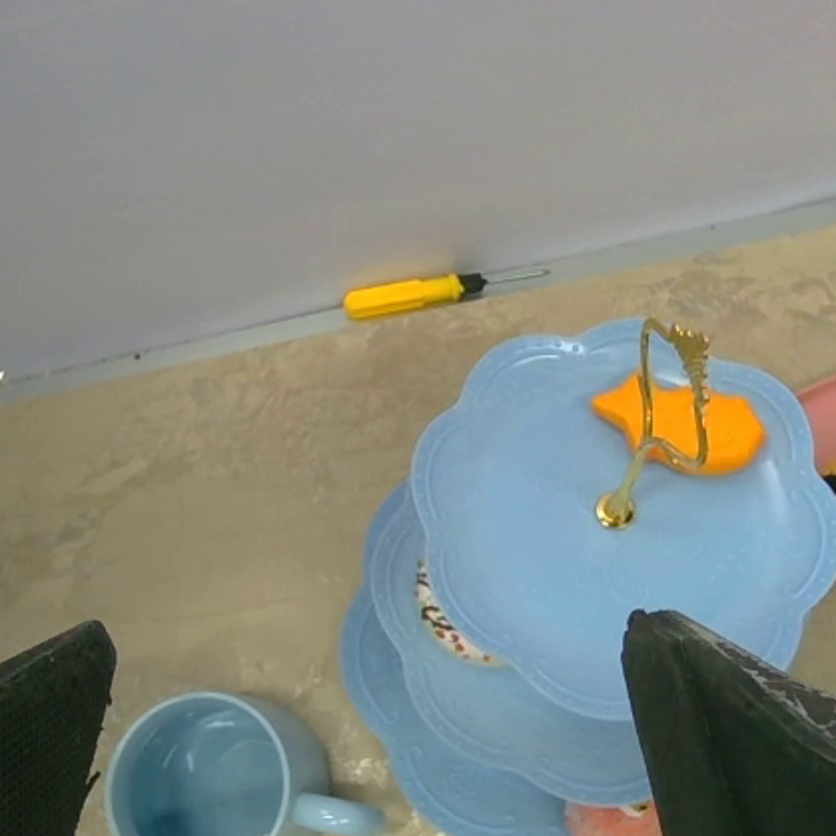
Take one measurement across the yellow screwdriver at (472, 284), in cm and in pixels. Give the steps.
Actual size ~ 14.8 cm
Endpoints: (343, 307), (548, 271)
Size in the image = sqrt((548 - 343)**2 + (307 - 271)**2) = 208 px
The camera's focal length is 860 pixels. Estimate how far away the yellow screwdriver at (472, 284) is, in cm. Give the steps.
Depth = focal length * actual size / size in the image = 860 * 14.8 / 208 = 61.2 cm
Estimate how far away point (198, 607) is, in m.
0.529
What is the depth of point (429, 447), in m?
0.323
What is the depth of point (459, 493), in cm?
31.9
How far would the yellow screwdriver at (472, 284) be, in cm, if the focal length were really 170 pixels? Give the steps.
Depth = focal length * actual size / size in the image = 170 * 14.8 / 208 = 12.1 cm
